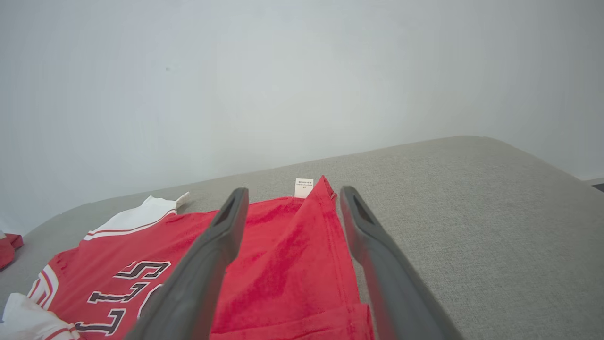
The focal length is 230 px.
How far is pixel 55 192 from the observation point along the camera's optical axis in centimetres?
76.6

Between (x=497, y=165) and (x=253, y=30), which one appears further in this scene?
(x=253, y=30)

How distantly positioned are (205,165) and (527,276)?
2.287 feet

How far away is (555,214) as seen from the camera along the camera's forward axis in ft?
0.767

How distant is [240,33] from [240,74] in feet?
0.280

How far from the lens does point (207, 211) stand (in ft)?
1.215

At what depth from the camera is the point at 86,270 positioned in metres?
0.298

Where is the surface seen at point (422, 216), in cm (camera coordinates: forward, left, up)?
(26.6, -13.7, -3.3)

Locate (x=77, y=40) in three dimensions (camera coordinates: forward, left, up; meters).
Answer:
(0.539, 0.564, 0.368)

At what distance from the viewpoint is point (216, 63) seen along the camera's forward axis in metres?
0.546

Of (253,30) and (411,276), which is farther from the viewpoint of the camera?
(253,30)

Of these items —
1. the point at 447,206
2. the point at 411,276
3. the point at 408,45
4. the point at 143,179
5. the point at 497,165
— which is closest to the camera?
the point at 411,276

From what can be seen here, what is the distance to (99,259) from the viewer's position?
1.018ft

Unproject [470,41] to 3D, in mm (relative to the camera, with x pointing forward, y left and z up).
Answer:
(496, -370, 324)

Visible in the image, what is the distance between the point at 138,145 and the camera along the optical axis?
2.164 feet

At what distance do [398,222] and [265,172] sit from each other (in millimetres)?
292

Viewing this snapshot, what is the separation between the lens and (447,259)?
0.706 ft

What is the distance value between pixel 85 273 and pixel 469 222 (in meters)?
0.478

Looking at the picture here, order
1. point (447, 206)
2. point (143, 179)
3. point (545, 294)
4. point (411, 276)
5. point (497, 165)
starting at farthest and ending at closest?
1. point (143, 179)
2. point (497, 165)
3. point (447, 206)
4. point (545, 294)
5. point (411, 276)

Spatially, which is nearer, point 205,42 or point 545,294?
point 545,294

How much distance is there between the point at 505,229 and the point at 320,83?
46.8 centimetres

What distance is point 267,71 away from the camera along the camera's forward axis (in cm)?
54.8

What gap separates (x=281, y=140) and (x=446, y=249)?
488 millimetres
